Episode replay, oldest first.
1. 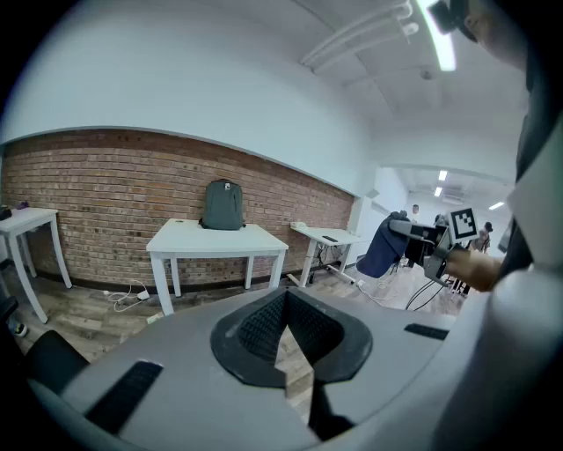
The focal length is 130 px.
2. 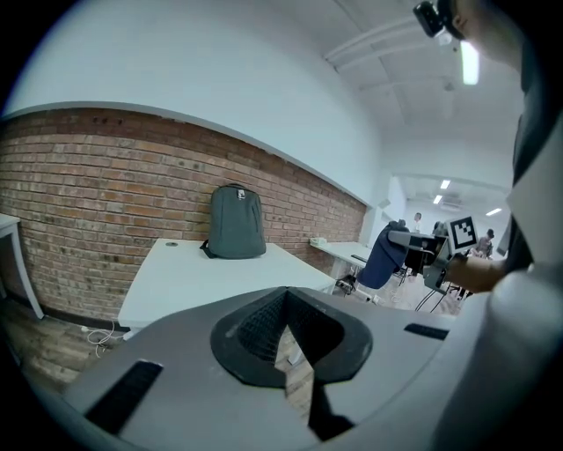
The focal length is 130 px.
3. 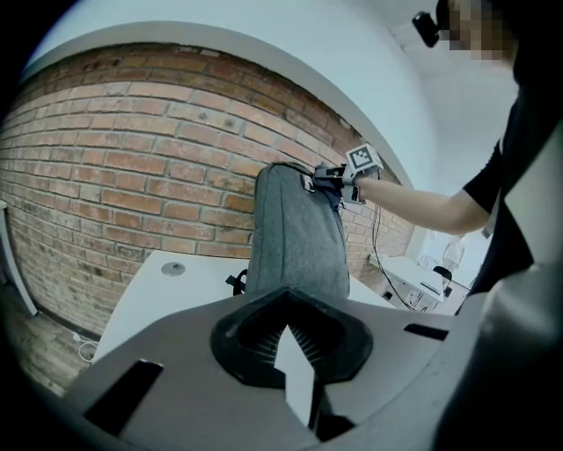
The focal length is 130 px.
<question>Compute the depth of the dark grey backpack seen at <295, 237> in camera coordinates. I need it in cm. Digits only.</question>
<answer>26.4</answer>
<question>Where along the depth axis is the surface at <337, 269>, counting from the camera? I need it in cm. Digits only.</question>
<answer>28.7</answer>
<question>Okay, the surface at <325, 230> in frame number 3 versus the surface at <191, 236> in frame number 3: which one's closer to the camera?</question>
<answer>surface at <325, 230> in frame number 3</answer>
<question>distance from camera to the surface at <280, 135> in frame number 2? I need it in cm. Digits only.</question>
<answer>76.8</answer>
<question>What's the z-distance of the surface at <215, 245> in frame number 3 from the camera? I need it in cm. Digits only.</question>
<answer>41.9</answer>
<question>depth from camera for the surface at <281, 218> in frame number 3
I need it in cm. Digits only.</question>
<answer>27.6</answer>
